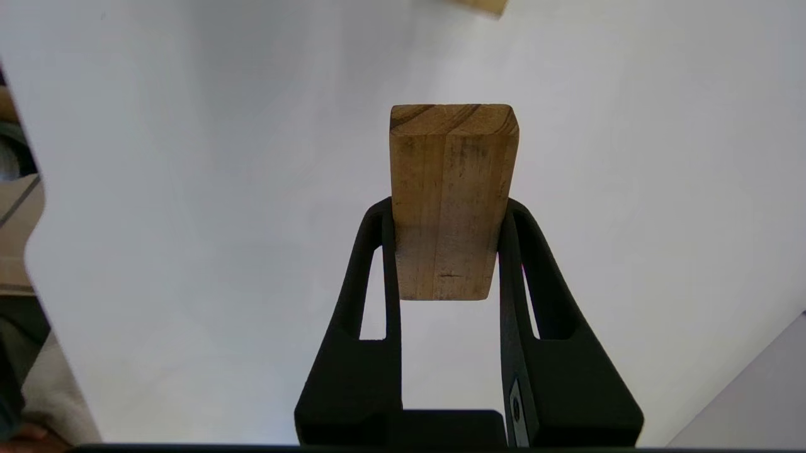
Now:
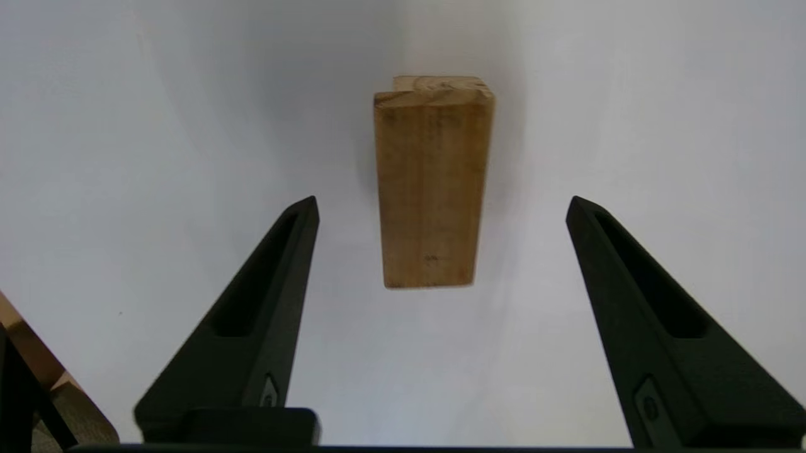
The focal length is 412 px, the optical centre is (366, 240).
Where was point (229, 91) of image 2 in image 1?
out of view
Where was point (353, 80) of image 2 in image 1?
out of view
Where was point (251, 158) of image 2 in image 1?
out of view
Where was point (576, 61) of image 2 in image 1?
out of view
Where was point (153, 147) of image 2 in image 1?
out of view
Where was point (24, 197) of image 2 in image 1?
out of view
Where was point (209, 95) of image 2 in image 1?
out of view
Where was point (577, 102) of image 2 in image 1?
out of view
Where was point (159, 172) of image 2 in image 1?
out of view
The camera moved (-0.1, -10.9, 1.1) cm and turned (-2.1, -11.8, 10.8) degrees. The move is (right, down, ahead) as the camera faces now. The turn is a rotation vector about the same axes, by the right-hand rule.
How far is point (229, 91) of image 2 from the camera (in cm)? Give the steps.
In image 1: out of view, so can't triangulate
Depth ≈ 16.8 cm
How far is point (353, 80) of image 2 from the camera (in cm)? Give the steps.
In image 1: out of view, so can't triangulate
Depth ≈ 16.6 cm
